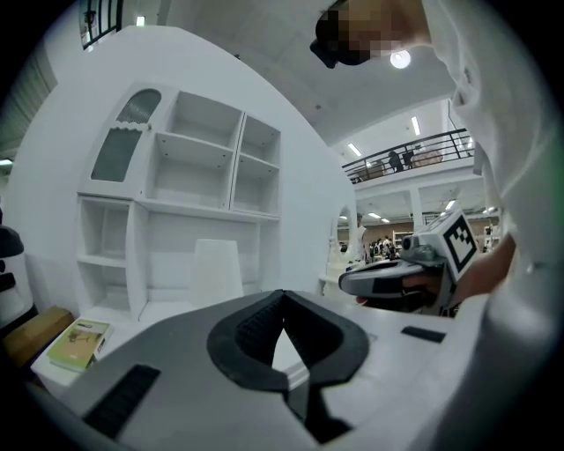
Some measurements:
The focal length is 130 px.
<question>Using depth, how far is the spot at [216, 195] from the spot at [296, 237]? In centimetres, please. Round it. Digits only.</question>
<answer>72</answer>
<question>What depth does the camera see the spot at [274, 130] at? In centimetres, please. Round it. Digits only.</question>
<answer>82</answer>
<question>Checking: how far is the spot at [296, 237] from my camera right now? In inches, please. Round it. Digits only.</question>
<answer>46</answer>
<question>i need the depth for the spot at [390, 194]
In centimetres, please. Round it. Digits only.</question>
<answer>329</answer>
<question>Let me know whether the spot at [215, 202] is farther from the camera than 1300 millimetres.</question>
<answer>no</answer>
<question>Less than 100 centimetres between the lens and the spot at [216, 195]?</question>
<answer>yes</answer>
